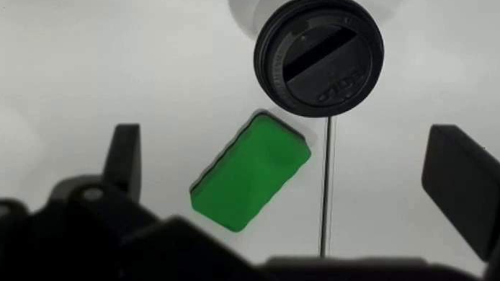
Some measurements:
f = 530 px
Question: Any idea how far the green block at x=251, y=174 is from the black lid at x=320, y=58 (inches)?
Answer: Approx. 6.2 in

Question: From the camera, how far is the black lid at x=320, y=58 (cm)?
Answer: Approx. 31.1 cm

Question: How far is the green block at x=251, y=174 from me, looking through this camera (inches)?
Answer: Approx. 17.3 in

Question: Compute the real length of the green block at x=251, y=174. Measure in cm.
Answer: Approx. 10.5 cm

